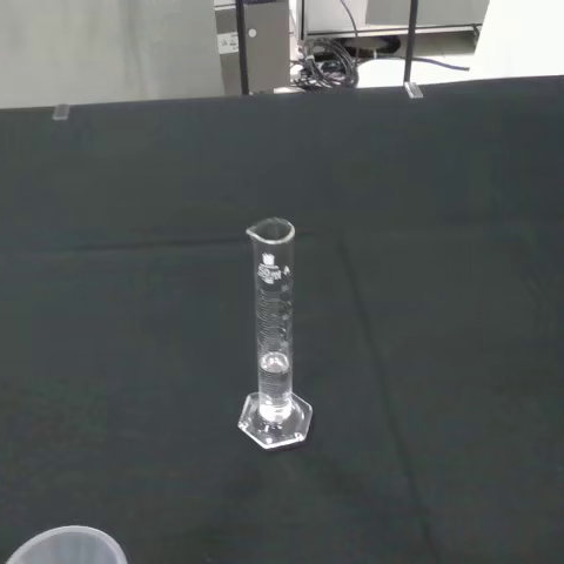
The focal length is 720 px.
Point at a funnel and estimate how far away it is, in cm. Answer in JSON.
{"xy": [64, 546], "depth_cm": 38.9}
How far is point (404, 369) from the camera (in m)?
0.64
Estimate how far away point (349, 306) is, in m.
0.70
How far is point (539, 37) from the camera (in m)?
1.72
